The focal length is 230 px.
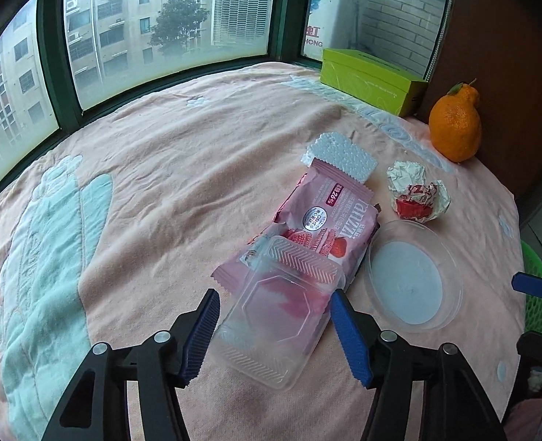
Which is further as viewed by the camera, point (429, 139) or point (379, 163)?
point (429, 139)

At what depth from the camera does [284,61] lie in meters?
0.59

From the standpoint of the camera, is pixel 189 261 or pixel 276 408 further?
pixel 189 261

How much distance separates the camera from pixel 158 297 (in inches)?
5.19

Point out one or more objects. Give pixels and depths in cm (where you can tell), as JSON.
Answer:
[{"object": "green box", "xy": [369, 80], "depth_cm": 35.3}, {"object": "clear round lid", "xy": [413, 276]}, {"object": "clear plastic tray", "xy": [274, 324]}, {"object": "orange fruit", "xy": [455, 124]}, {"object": "pink snack wrapper", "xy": [322, 221], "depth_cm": 16.7}, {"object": "round table cloth", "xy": [164, 192], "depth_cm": 19.2}]

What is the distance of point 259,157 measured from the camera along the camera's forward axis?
224mm

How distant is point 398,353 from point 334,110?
1.131 feet

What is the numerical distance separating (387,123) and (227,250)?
35.7cm

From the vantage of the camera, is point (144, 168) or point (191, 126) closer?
point (144, 168)

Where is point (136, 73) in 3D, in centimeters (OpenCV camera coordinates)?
(-29.5, -33.1, 35.4)

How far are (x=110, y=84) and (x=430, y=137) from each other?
2.112ft

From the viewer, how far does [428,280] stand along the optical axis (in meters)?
0.15

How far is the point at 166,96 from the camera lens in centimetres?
34.3

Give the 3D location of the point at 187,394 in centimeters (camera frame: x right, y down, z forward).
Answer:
(-4.9, 9.9, 9.5)

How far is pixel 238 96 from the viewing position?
1.135 ft

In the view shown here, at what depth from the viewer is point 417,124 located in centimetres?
34.8

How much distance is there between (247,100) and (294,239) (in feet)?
0.92

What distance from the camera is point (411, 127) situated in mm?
328
